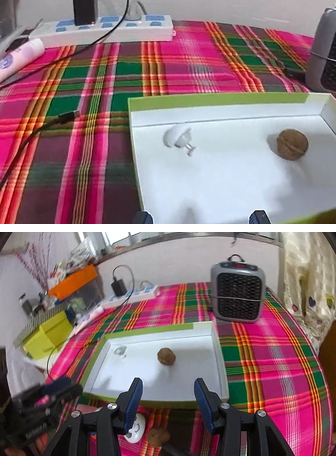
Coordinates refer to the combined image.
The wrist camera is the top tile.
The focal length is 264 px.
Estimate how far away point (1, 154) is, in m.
0.205
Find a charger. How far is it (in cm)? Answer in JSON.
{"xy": [85, 5], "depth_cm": 35.4}
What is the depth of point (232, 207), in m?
0.205
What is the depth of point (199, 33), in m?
0.459
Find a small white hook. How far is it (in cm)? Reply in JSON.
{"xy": [178, 138], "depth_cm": 23.3}
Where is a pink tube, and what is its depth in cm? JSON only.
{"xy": [2, 70], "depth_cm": 27.4}
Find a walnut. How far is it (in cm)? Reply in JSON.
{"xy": [291, 145], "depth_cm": 23.6}
